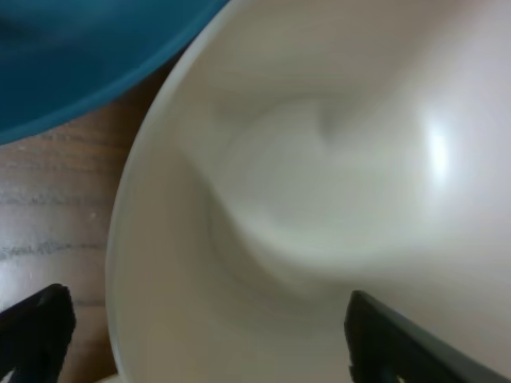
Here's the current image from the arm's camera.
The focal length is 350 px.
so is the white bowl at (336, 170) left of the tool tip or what nope
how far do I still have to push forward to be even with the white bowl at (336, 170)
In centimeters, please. approximately 7.3 cm
